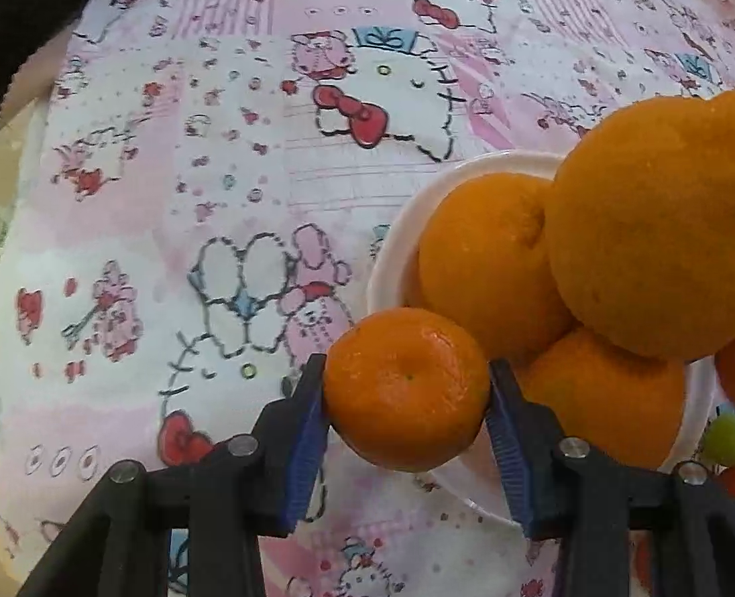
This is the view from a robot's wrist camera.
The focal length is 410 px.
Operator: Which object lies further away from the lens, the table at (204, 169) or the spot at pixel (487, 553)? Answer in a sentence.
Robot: The table at (204, 169) lies farther out.
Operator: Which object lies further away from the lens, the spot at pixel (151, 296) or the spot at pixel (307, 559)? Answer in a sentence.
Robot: The spot at pixel (151, 296) lies farther out.
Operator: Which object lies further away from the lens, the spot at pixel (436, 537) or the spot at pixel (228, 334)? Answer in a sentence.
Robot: The spot at pixel (228, 334) lies farther out.
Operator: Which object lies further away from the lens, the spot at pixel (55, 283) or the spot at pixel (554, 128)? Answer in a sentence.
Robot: The spot at pixel (554, 128) lies farther out.
